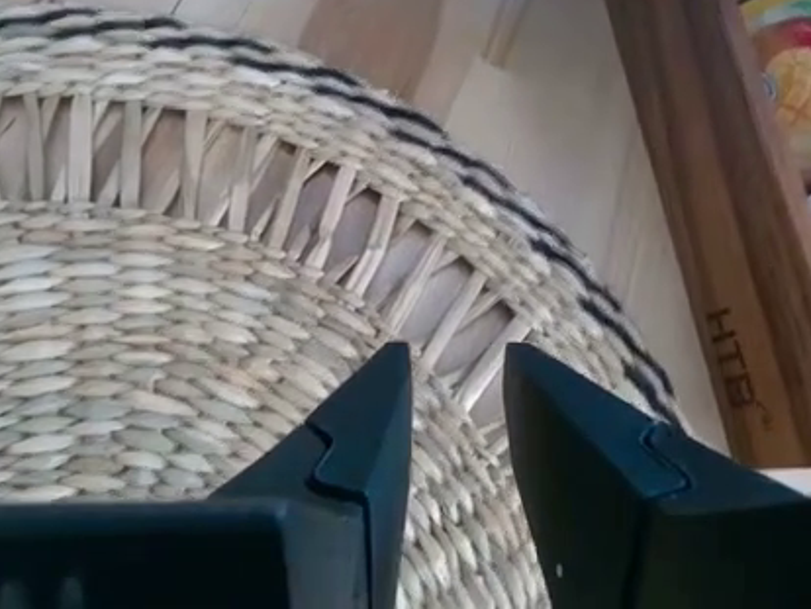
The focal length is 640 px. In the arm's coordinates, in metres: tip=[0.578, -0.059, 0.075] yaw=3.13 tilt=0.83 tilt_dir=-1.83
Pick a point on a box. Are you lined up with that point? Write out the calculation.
Box: pixel (710, 239)
Spot straight below the gripper: (383, 433)
Error right in the image: about 0.102 m
Error up in the image: about 0.061 m
Image right, in the arm's axes = (cos(yaw), sin(yaw)) = (cos(3.13), sin(3.13)) = (-1.000, 0.012)
Image up, in the arm's axes = (-sin(yaw), cos(yaw)) = (-0.012, -1.000)
Move = error right * image right + error up * image up = 0.102 * (-1.000, 0.012) + 0.061 * (-0.012, -1.000) = (-0.103, -0.060) m
Target = tip + move = (0.578, -0.059) + (-0.103, -0.060) = (0.475, -0.119) m
Distance to move = sqrt((-0.103)^2 + (-0.060)^2) = 0.119 m
Lined up (within 0.02 m)? 0.119 >= 0.02, so no
